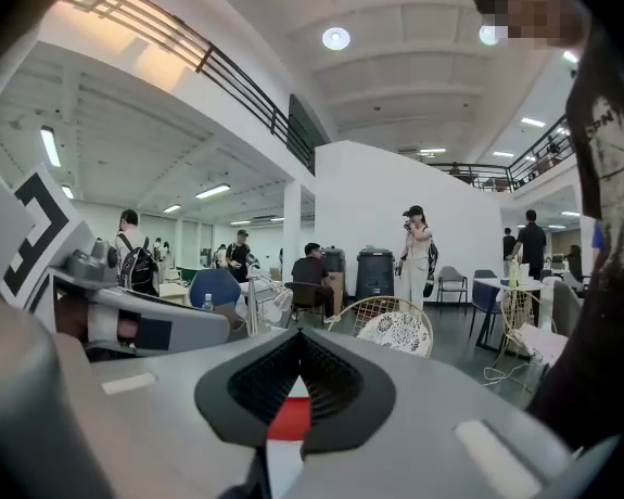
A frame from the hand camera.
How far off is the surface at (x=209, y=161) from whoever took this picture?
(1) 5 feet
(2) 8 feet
(2)
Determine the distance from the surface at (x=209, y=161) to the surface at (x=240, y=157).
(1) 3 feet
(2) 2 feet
(2)
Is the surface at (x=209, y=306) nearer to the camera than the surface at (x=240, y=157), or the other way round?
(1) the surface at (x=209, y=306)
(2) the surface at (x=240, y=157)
(1)
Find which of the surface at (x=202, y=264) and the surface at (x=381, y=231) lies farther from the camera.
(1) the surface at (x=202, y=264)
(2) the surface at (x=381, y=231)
(1)
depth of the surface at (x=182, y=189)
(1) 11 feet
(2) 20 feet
(1)
